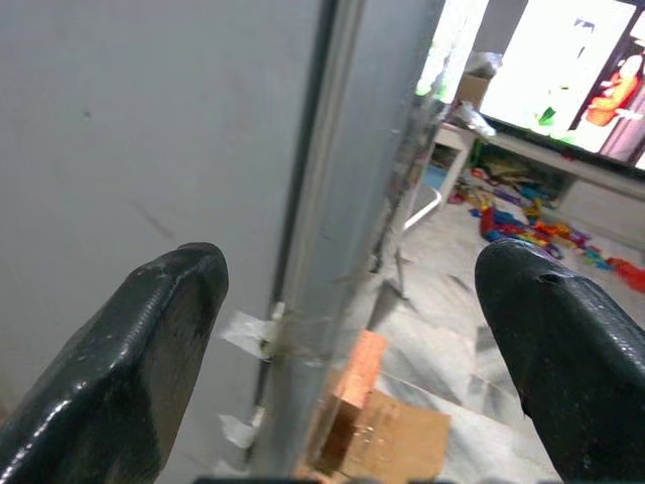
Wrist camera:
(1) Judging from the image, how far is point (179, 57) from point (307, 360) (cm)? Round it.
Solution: 17 centimetres
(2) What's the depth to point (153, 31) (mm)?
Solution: 166 millimetres
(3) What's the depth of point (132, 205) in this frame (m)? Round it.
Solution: 0.22 metres
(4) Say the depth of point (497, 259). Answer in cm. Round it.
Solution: 9 centimetres
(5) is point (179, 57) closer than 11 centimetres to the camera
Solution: Nope
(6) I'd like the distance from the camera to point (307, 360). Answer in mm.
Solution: 241 millimetres
